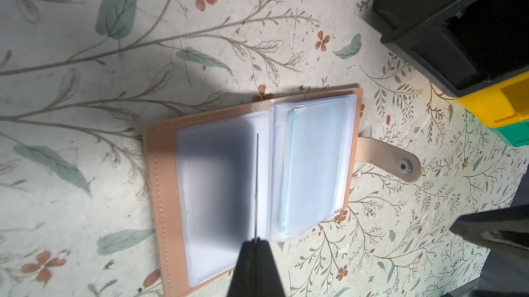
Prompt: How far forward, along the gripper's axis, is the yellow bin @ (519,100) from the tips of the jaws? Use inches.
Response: Around 7.1 in

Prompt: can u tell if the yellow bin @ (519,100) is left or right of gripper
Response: Right

